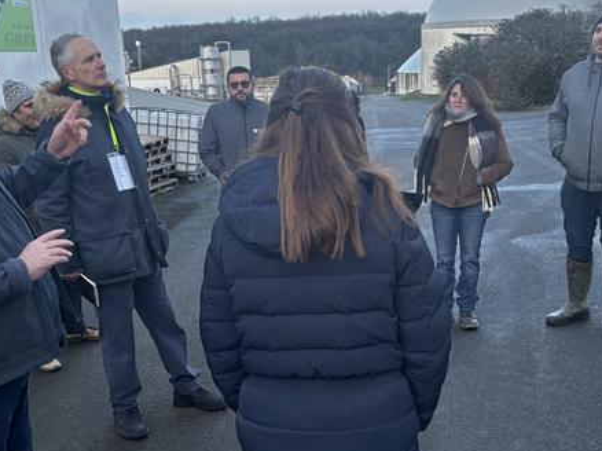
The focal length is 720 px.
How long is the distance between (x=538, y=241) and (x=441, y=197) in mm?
2746

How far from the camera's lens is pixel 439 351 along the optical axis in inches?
77.8

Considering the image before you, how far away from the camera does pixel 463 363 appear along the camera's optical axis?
4.81 m

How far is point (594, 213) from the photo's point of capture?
5.24 metres

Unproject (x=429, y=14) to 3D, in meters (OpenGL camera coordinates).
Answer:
(8.98, 14.65, -50.71)

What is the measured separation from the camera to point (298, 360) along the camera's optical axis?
74.1 inches

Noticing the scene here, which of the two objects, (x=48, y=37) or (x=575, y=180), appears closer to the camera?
(x=575, y=180)

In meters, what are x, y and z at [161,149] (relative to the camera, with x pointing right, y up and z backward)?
(-2.24, 1.22, -12.00)

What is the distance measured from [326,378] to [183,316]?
4.26 meters

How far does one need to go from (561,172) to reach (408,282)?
10513 millimetres

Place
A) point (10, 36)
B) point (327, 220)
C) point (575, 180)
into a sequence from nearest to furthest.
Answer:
point (327, 220) < point (575, 180) < point (10, 36)

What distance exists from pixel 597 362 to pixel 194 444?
267 centimetres

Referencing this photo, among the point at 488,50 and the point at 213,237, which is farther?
the point at 488,50

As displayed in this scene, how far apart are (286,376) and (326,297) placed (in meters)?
0.25

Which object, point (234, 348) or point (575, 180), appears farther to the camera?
point (575, 180)

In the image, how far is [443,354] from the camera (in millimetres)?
1988

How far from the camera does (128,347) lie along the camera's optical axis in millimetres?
4084

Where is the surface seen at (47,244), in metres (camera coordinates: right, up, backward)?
(-0.83, -0.06, -2.45)

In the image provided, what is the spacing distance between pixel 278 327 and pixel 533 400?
9.35ft

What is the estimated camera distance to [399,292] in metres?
1.89

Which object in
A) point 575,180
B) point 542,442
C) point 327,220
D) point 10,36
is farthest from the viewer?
point 10,36

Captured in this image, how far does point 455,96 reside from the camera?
17.6ft

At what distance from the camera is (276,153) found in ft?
6.33
